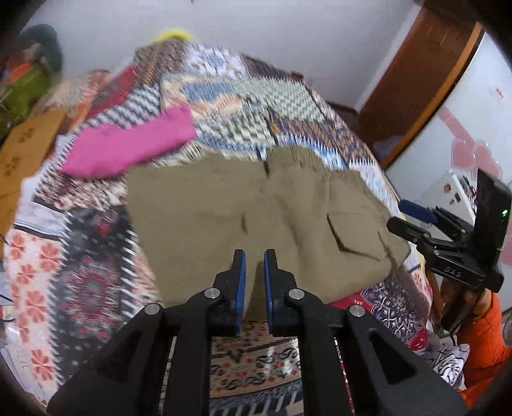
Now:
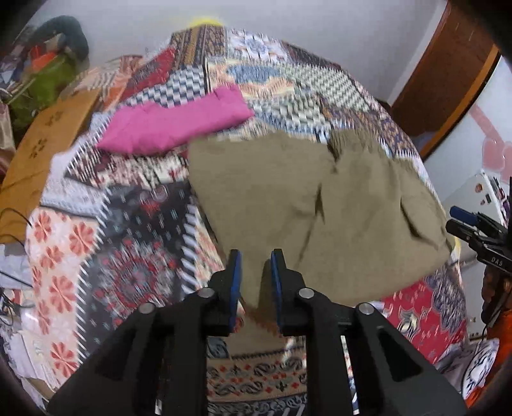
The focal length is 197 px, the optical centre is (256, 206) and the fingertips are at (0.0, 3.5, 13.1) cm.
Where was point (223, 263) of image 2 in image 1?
[155, 280]
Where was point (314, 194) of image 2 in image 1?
[239, 215]
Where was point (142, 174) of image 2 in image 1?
[97, 197]
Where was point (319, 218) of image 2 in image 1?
[244, 238]
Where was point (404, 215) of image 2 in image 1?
[331, 231]
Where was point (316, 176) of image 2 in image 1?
[245, 197]
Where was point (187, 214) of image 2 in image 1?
[128, 237]
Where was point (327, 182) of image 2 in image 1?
[253, 202]
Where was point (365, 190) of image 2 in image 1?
[289, 208]
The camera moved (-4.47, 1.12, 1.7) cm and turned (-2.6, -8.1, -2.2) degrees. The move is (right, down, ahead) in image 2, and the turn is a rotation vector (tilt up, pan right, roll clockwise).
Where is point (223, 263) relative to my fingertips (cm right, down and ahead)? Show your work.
In image 1: (155, 280)
Lens distortion: too large to triangulate
Estimated depth ≈ 14.8 cm
Right of the camera ≈ -2.6 cm
Down from the camera ≈ 4.5 cm
From the fingertips = (right, down, depth) − fingertips = (-2.6, 4.5, 14.8) − (0.0, 3.5, 13.1) = (-2.6, 1.0, 1.7) cm
Between the fingers? maybe
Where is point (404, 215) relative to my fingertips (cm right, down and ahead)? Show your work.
In image 1: (331, 231)
Lens distortion: too large to triangulate
Estimated depth ≈ 14.5 cm
Right of the camera ≈ 13.6 cm
Down from the camera ≈ 0.9 cm
From the fingertips = (right, down, depth) − fingertips = (13.6, 0.9, 14.5) − (0.0, 3.5, 13.1) = (13.6, -2.6, 1.4) cm
Between the fingers? no
